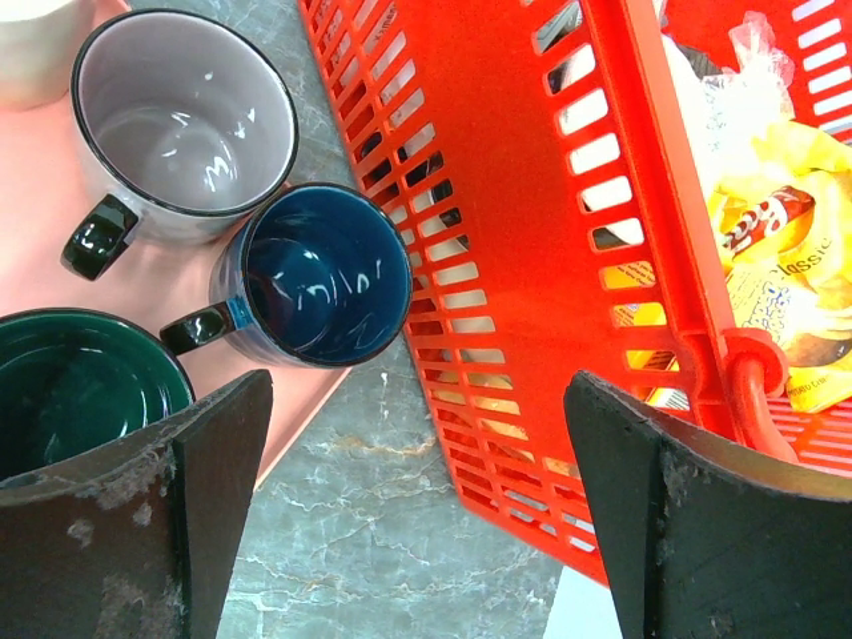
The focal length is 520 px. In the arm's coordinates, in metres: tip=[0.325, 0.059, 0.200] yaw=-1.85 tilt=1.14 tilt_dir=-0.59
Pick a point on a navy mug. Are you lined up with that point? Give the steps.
Navy mug: at (326, 273)
Spot straight below the gripper: (238, 396)
Error right in the picture ≈ 0.046 m
Error up in the picture ≈ 0.075 m
Picture right, in the arm's axes = (cos(yaw), sin(yaw)) = (cos(-1.85), sin(-1.85)) = (-0.276, -0.961)
Picture up, in the arm's axes = (-sin(yaw), cos(yaw)) = (0.961, -0.276)
Move = error right × picture right + error up × picture up = 0.046 × (-0.276, -0.961) + 0.075 × (0.961, -0.276) = (0.059, -0.065) m
New position = tip + move = (0.325, 0.059) + (0.059, -0.065) = (0.384, -0.006) m
Distance to move = √(0.059² + (-0.065)²) = 0.088 m
Lined up (within 0.02 m)? 0.088 ≥ 0.02, so no
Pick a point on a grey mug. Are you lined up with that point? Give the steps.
Grey mug: at (187, 120)
Spot straight below the gripper: (238, 396)
Error right in the picture ≈ -0.041 m
Error up in the picture ≈ 0.147 m
Picture right, in the arm's axes = (cos(yaw), sin(yaw)) = (cos(-1.85), sin(-1.85)) = (-0.276, -0.961)
Picture up, in the arm's axes = (-sin(yaw), cos(yaw)) = (0.961, -0.276)
Move = error right × picture right + error up × picture up = -0.041 × (-0.276, -0.961) + 0.147 × (0.961, -0.276) = (0.153, -0.001) m
New position = tip + move = (0.325, 0.059) + (0.153, -0.001) = (0.478, 0.058) m
Distance to move = √(0.153² + (-0.001)²) = 0.153 m
Lined up (within 0.02 m)? 0.153 ≥ 0.02, so no
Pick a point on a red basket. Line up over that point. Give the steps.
Red basket: at (506, 240)
Spot straight below the gripper: (238, 396)
Error right in the picture ≈ 0.082 m
Error up in the picture ≈ 0.069 m
Picture right, in the arm's axes = (cos(yaw), sin(yaw)) = (cos(-1.85), sin(-1.85)) = (-0.276, -0.961)
Picture up, in the arm's axes = (-sin(yaw), cos(yaw)) = (0.961, -0.276)
Move = error right × picture right + error up × picture up = 0.082 × (-0.276, -0.961) + 0.069 × (0.961, -0.276) = (0.044, -0.098) m
New position = tip + move = (0.325, 0.059) + (0.044, -0.098) = (0.369, -0.039) m
Distance to move = √(0.044² + (-0.098)²) = 0.107 m
Lined up before moving (within 0.02 m)? 0.107 ≥ 0.02, so no
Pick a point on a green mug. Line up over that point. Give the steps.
Green mug: at (73, 386)
Spot straight below the gripper: (238, 396)
Error right in the picture ≈ -0.080 m
Error up in the picture ≈ 0.004 m
Picture right, in the arm's axes = (cos(yaw), sin(yaw)) = (cos(-1.85), sin(-1.85)) = (-0.276, -0.961)
Picture up, in the arm's axes = (-sin(yaw), cos(yaw)) = (0.961, -0.276)
Move = error right × picture right + error up × picture up = -0.080 × (-0.276, -0.961) + 0.004 × (0.961, -0.276) = (0.026, 0.076) m
New position = tip + move = (0.325, 0.059) + (0.026, 0.076) = (0.351, 0.135) m
Distance to move = √(0.026² + 0.076²) = 0.080 m
Lined up before moving (within 0.02 m)? 0.080 ≥ 0.02, so no
